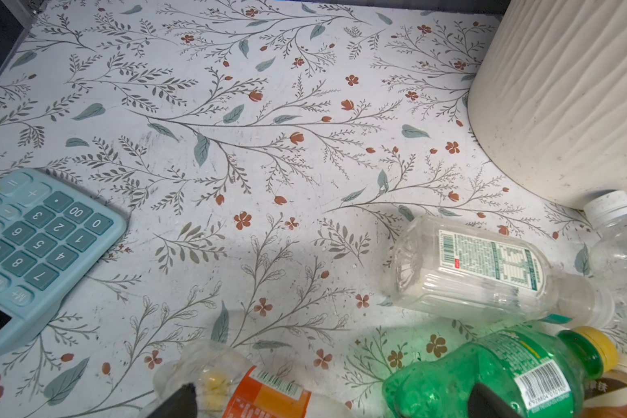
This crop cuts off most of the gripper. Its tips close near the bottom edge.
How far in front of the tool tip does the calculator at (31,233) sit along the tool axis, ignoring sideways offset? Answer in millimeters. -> ~140mm
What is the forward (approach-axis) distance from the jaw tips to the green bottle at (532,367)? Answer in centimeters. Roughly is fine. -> ~5cm
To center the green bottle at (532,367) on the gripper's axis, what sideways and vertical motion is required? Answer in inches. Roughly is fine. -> 5in to the right / 2in down
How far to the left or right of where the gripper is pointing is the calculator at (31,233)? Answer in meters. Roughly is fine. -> 0.24m to the left
